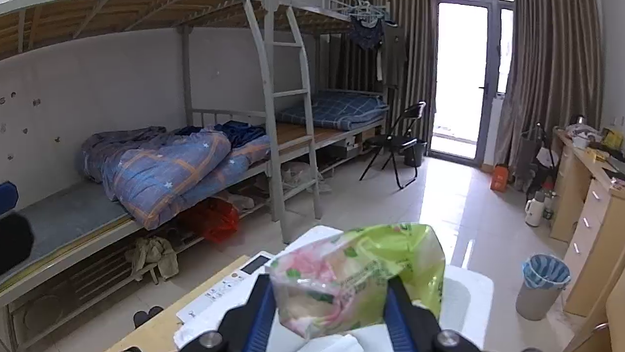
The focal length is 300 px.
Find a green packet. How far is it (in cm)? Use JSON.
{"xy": [357, 278], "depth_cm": 10.6}
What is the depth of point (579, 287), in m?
1.11
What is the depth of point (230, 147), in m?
1.55
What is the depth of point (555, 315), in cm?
118.7
